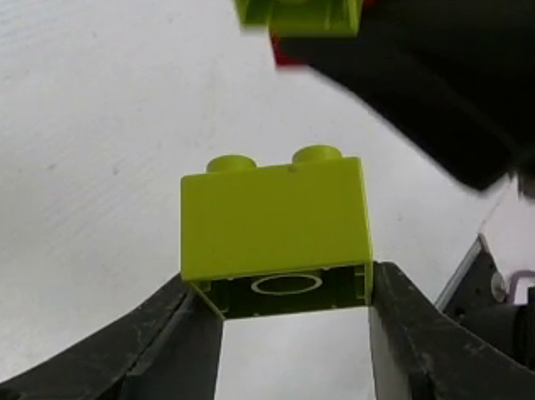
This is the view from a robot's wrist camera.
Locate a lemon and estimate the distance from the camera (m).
Lemon not visible
Not the length, the width: how wide is the lime brick at <275, 218> (m)? No need to be exact.
0.04
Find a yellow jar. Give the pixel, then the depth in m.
Not in the image
